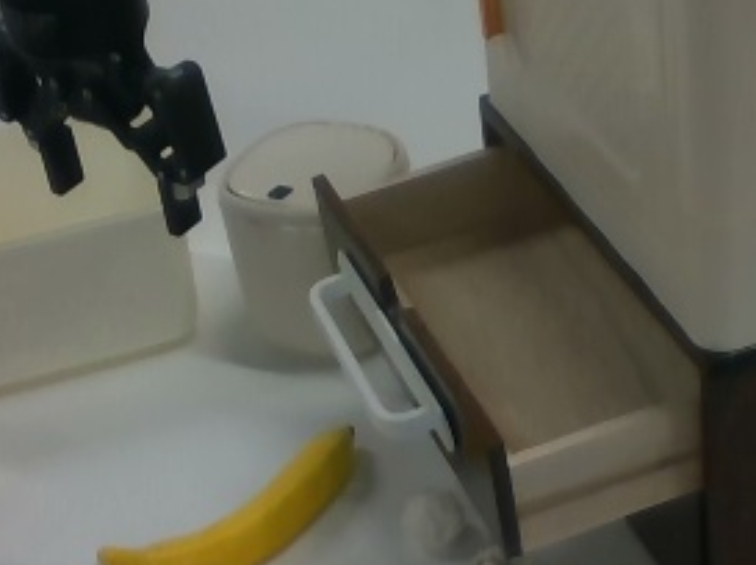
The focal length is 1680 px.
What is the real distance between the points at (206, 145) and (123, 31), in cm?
7.5
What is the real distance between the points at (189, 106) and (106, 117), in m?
0.047
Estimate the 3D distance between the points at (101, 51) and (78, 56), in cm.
1.2
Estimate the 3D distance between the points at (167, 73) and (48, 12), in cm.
6.7
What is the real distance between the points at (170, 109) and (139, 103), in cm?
4.3
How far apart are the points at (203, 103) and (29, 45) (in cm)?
9.3
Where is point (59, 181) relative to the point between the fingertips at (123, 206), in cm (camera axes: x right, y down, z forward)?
-3.9, -1.5, 1.4
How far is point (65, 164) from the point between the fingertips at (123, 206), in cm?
4.5
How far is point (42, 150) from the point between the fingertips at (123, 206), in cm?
5.5
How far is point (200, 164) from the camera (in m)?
0.881
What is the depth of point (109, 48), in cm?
85.6
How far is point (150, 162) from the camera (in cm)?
89.3
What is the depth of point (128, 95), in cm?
87.4
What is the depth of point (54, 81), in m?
0.891
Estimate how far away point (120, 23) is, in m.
0.855
